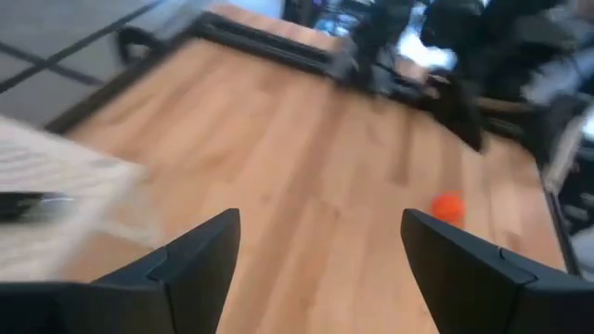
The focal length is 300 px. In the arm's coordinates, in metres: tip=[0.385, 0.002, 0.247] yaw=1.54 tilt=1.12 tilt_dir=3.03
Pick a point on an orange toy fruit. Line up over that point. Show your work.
Orange toy fruit: at (448, 202)
Spot straight below the gripper: below the image
Error right in the image ≈ 0.249 m
Error up in the image ≈ 0.209 m
Image right, in the arm's axes = (cos(yaw), sin(yaw)) = (cos(1.54), sin(1.54)) = (0.031, 1.000)
Image up, in the arm's axes = (-sin(yaw), cos(yaw)) = (-1.000, 0.031)
Move = error right × image right + error up × image up = 0.249 × (0.031, 1.000) + 0.209 × (-1.000, 0.031) = (-0.201, 0.255) m
Goal = tip + move = (0.385, 0.002) + (-0.201, 0.255) = (0.184, 0.257) m
Distance to move = √((-0.201)² + 0.255²) = 0.325 m
Lined up before moving (within 0.02 m)? 0.325 ≥ 0.02, so no
